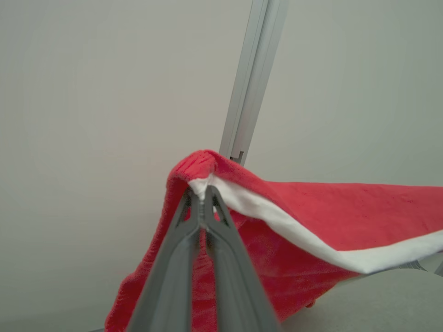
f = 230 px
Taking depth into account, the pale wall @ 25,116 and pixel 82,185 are 7.7 cm apart.
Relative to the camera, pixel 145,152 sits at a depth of 23.8 cm.
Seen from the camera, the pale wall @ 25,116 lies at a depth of 16.9 cm.
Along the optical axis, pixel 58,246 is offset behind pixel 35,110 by 4.1 cm.
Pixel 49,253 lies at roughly 21.1 cm from the camera.
